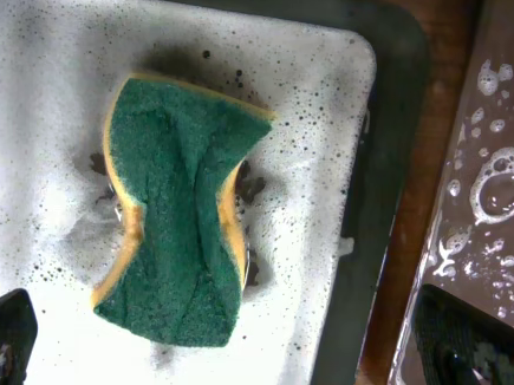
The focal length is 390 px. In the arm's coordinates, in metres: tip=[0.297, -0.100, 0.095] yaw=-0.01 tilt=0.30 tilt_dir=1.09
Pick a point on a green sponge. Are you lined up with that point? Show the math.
Green sponge: pixel (182, 214)
Where the gripper would land: (203, 221)
Gap right in the image ≈ -0.008 m
Gap up in the image ≈ 0.004 m
Image right, in the arm's axes = (cos(yaw), sin(yaw)) = (cos(-0.01), sin(-0.01)) = (1.000, -0.010)
Image up, in the arm's axes = (-sin(yaw), cos(yaw)) = (0.010, 1.000)
Move = gap right · image right + gap up · image up = -0.008 · (1.000, -0.010) + 0.004 · (0.010, 1.000) = (-0.008, 0.004) m
New position = tip + move = (0.297, -0.100) + (-0.008, 0.004) = (0.289, -0.096) m
Distance to move = √((-0.008)² + 0.004²) = 0.009 m
Lined up (within 0.02 m)? 0.009 < 0.02, so yes
